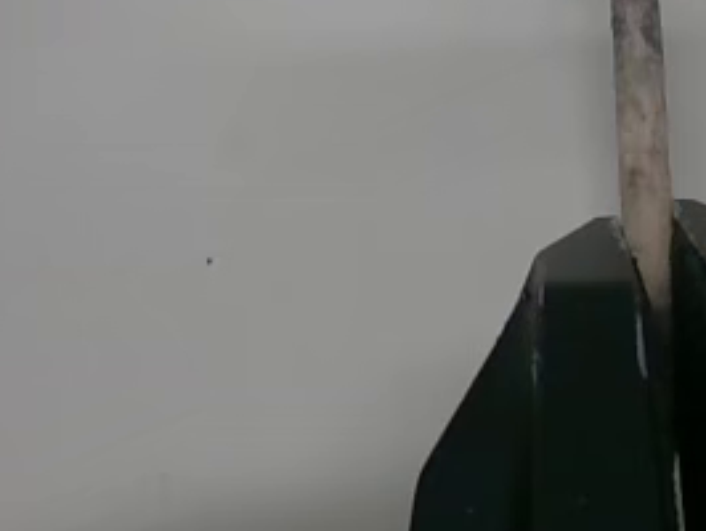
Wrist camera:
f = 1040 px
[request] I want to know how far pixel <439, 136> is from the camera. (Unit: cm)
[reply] roughly 11.9 cm
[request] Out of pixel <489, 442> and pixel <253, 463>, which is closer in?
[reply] pixel <489, 442>
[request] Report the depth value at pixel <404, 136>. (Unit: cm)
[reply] roughly 12.0 cm
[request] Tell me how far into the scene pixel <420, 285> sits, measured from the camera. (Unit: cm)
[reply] roughly 11.6 cm
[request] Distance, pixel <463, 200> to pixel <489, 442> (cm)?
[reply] roughly 5.1 cm
